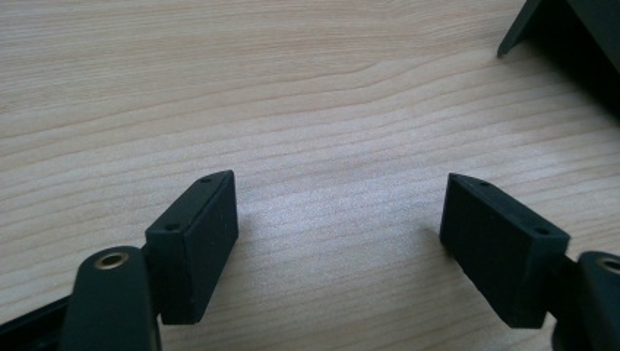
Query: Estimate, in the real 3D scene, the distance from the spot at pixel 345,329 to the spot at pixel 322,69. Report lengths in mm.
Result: 107 millimeters.
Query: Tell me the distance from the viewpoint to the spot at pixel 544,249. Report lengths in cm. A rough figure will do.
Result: 6 centimeters.
